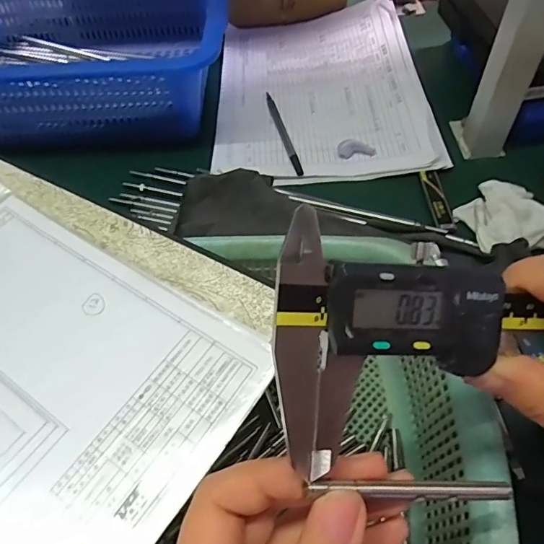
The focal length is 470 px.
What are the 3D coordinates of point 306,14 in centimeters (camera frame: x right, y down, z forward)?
(4.5, -32.9, 59.7)

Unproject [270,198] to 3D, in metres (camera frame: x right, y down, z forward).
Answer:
(-0.002, -0.064, 0.403)

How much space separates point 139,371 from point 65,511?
67mm

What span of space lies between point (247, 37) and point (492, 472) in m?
0.56

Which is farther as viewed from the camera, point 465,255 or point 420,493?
point 465,255

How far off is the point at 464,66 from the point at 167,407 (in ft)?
1.69

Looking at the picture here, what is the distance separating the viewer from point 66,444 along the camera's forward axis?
21.4cm

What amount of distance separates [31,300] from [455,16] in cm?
50.9

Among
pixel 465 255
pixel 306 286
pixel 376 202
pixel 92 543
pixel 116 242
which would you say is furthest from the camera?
pixel 376 202

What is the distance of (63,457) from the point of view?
0.692ft

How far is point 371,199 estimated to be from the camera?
0.43m

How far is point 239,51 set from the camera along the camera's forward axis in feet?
1.89

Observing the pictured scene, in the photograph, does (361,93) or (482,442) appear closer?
(482,442)

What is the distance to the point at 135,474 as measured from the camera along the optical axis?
20.5 cm

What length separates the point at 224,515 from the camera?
0.15 metres

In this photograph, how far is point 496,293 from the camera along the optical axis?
6.02 inches

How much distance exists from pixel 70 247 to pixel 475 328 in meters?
0.23

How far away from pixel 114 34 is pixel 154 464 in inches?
21.70

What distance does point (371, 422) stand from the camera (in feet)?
0.99

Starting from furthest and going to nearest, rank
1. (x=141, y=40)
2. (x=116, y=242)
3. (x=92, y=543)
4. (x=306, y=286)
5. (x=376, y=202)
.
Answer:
(x=141, y=40), (x=376, y=202), (x=116, y=242), (x=92, y=543), (x=306, y=286)

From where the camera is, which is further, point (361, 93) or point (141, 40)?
point (141, 40)

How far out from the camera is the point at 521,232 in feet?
1.25

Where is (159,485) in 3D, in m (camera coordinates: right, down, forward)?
(-0.049, 0.092, 0.201)
